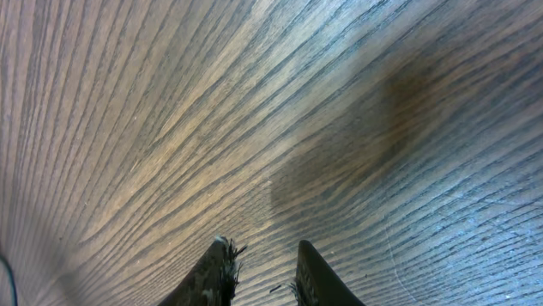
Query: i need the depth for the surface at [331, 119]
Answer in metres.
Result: From the lens, the surface at [331, 119] is about 0.107 m away.
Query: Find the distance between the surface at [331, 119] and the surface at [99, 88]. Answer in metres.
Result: In the real scene, the surface at [331, 119] and the surface at [99, 88] are separated by 0.130 m, point to point.
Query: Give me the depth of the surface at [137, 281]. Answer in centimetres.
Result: The camera sees the surface at [137, 281] at a depth of 20.2 cm.
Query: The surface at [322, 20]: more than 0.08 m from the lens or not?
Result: Yes.
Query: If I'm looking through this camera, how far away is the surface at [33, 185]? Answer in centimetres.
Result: From the viewpoint of this photo, the surface at [33, 185] is 21.9 cm away.
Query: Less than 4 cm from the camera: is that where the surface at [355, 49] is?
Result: No.
